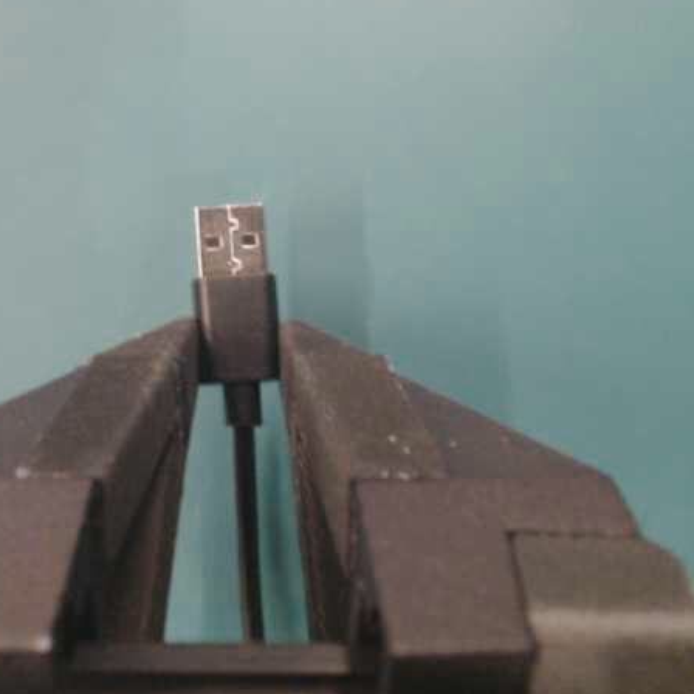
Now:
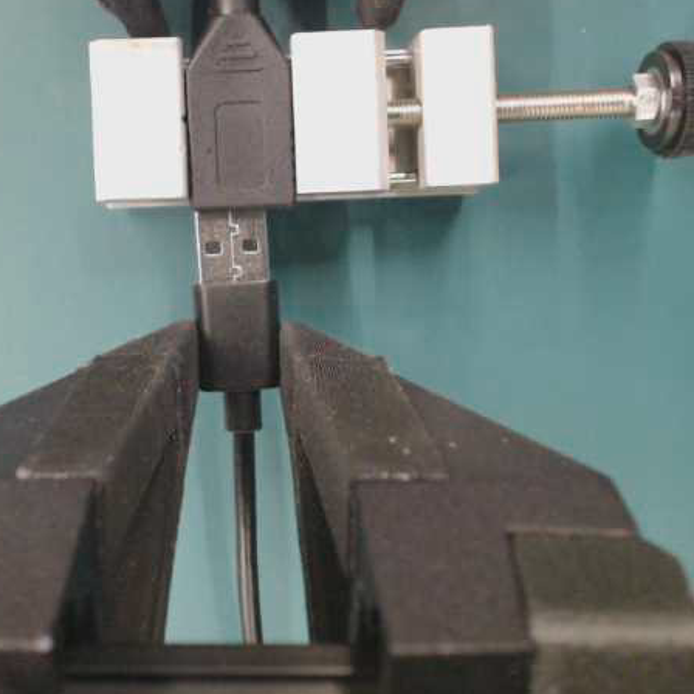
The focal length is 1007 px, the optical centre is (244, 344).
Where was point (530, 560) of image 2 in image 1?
on the gripper
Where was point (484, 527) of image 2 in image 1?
on the gripper
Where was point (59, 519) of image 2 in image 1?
on the gripper
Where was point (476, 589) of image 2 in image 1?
on the gripper
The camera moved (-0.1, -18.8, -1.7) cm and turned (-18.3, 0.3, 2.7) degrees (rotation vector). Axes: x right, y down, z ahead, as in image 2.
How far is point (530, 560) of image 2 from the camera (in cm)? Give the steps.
Same point in image 1: it moves with the camera, so can't triangulate
Depth: about 7.5 cm
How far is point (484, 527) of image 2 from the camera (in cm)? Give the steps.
Same point in image 1: it moves with the camera, so can't triangulate
Depth: about 7.9 cm
